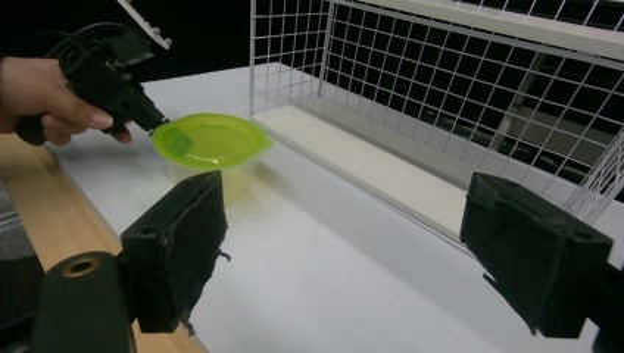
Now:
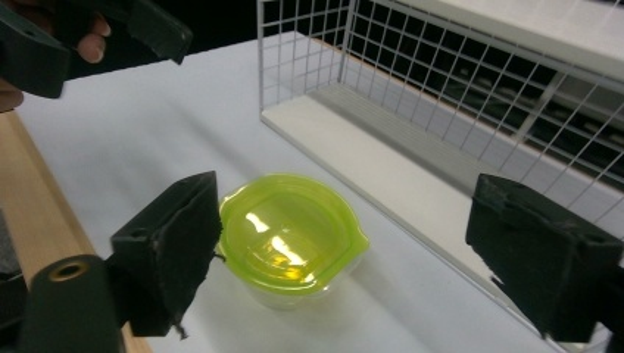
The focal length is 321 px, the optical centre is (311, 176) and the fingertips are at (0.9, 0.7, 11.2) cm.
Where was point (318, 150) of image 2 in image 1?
[304, 142]
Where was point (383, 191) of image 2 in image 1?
[363, 172]
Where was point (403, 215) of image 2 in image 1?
[383, 189]
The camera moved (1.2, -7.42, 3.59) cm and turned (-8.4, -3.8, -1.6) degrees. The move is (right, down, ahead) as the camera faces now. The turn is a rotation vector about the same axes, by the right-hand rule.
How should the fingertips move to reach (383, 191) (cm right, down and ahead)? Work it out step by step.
Match in image 1: (363, 172)
Lens distortion: small
Corrected for the turn = (363, 172) rotated by (8.4, 3.8, 1.6) degrees = (387, 126)
Disparity in y = 126 - 191 = -65 px
Pixels from centre = 126 - 176 = -50 px
Depth = (focal length * move down - pixels from centre * move ahead) / disparity = (321 * (-7.42) - (-50) * 3.59) / (-65) = (-2381.82 - (-179.5)) / (-65) = -2202.32 / (-65) = 33.9 cm
Right of the camera = (x - centre x) * depth / focal length = (383 - 311) * 33.9 / 321 = 7.6 cm
Down from the camera = (y - centre y) * depth / focal length = (191 - 176) * 33.9 / 321 = 1.6 cm
Offset = (right, down, depth) - fingertips = (7.6, 1.6, 33.9) - (0.9, 0.7, 11.2) = (6.7, 0.9, 22.7) cm
Is that point where the fingertips would close? no
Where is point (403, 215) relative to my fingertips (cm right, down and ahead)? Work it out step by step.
Match in image 1: (383, 189)
Lens distortion: small
Corrected for the turn = (383, 189) rotated by (8.4, 3.8, 1.6) degrees = (406, 144)
Disparity in y = 144 - 215 = -71 px
Pixels from centre = 144 - 176 = -32 px
Depth = (focal length * move down - pixels from centre * move ahead) / disparity = (321 * (-7.42) - (-32) * 3.59) / (-71) = (-2381.82 - (-114.88)) / (-71) = -2266.94 / (-71) = 31.9 cm
Right of the camera = (x - centre x) * depth / focal length = (403 - 311) * 31.9 / 321 = 9.1 cm
Down from the camera = (y - centre y) * depth / focal length = (215 - 176) * 31.9 / 321 = 3.9 cm
Offset = (right, down, depth) - fingertips = (9.1, 3.9, 31.9) - (0.9, 0.7, 11.2) = (8.2, 3.2, 20.7) cm
Is that point where the fingertips would close? no
